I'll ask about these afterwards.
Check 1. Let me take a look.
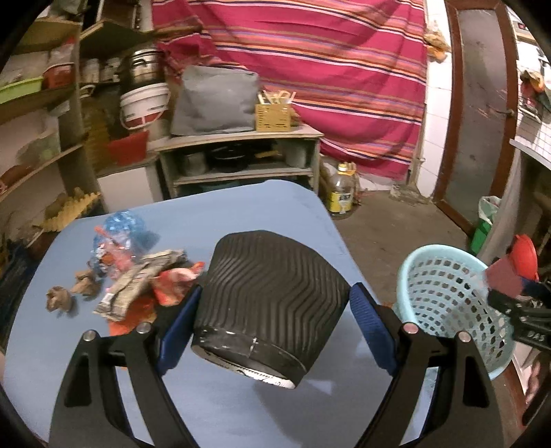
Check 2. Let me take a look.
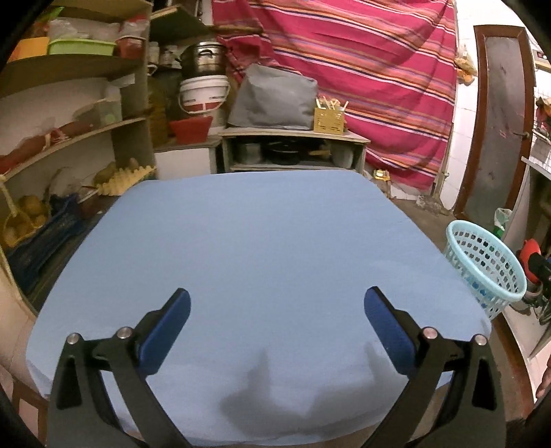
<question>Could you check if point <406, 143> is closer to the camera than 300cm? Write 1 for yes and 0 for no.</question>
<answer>1</answer>
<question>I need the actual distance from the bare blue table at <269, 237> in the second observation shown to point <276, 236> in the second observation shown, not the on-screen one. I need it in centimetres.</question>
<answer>1.3</answer>
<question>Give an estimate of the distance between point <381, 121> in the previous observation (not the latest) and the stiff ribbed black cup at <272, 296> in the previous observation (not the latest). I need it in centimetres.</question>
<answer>154.5</answer>
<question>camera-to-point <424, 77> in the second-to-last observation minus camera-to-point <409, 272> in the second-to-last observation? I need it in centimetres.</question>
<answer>71.9</answer>
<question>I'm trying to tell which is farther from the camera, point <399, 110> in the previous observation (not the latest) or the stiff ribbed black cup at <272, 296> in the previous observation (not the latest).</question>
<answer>point <399, 110> in the previous observation (not the latest)</answer>
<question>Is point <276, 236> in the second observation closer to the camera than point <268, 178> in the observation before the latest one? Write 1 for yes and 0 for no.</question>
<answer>1</answer>
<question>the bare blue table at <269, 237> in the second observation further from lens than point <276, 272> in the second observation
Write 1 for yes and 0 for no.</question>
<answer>1</answer>
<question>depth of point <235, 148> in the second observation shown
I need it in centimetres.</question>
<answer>111.1</answer>
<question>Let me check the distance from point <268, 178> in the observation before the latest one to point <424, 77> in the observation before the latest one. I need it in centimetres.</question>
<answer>143.8</answer>
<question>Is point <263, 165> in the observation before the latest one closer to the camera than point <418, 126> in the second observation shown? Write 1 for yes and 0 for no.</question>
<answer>1</answer>
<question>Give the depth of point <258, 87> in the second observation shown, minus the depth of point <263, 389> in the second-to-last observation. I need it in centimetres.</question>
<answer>77.5</answer>
